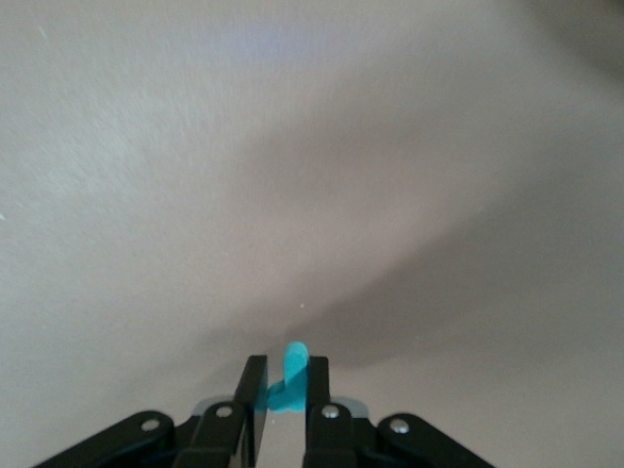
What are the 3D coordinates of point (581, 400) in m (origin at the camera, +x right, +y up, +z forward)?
(0.121, -0.074, 0.181)

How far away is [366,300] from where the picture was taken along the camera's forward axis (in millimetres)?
170

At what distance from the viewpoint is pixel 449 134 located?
0.504ft

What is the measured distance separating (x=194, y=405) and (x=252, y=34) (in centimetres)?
15.5

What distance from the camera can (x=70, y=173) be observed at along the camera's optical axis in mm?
158

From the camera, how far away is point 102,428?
0.608ft

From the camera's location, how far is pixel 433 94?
150 millimetres

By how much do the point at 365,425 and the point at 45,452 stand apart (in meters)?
0.16

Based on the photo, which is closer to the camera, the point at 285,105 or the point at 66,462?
the point at 66,462

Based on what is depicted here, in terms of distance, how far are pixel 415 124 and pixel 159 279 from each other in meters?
0.12

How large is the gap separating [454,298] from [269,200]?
85mm

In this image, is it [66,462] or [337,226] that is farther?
[337,226]

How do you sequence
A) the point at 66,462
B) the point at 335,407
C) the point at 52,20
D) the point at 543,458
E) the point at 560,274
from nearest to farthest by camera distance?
the point at 66,462, the point at 335,407, the point at 52,20, the point at 560,274, the point at 543,458

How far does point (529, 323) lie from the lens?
0.565ft

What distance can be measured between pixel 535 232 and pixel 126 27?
17.2 centimetres

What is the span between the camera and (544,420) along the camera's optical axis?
18.4 centimetres

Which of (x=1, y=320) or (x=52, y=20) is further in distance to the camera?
(x=1, y=320)

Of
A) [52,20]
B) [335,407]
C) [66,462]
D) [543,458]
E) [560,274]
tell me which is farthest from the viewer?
[543,458]

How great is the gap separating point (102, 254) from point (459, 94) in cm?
15.2

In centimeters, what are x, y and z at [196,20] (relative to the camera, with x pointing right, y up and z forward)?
(-4.1, 7.5, 14.5)

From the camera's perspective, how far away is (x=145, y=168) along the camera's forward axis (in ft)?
0.52

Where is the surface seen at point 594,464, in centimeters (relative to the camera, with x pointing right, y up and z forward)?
(13.2, -10.7, 18.9)

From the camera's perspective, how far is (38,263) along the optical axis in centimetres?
16.7
